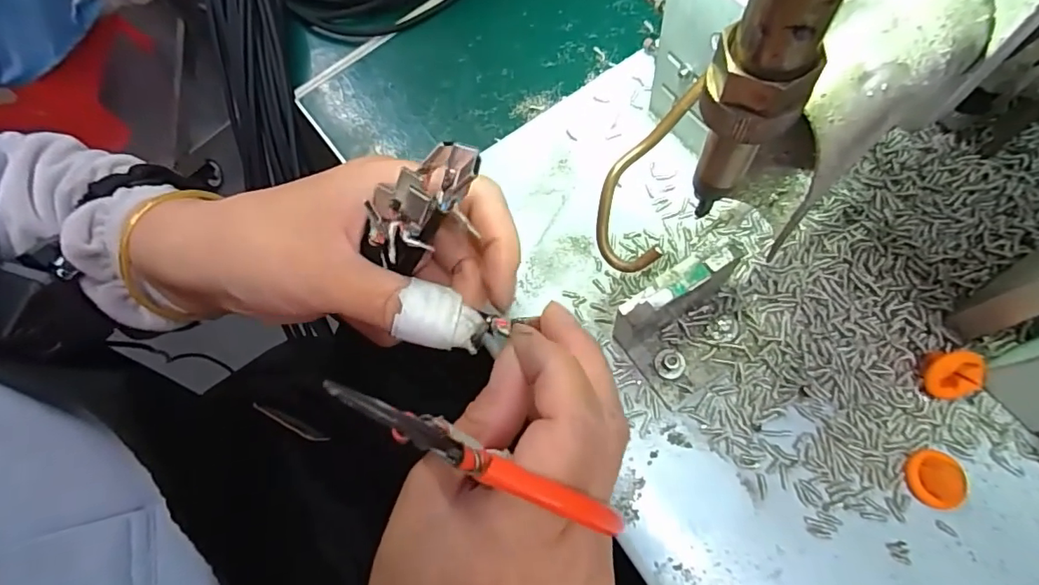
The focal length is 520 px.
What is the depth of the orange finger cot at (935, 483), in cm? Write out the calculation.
Opposite edges: (905, 479), (966, 479)
Actual span ≈ 2.2 cm
Apparent span = 966 − 905 = 61 px
Depth = focal length × actual span ÷ apparent span = 520 × 2.2 ÷ 61 = 18.8 cm
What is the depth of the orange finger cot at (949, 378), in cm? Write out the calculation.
Opposite edges: (921, 374), (985, 374)
Actual span ≈ 2.5 cm
Apparent span = 985 − 921 = 64 px
Depth = focal length × actual span ÷ apparent span = 520 × 2.5 ÷ 64 = 20.3 cm
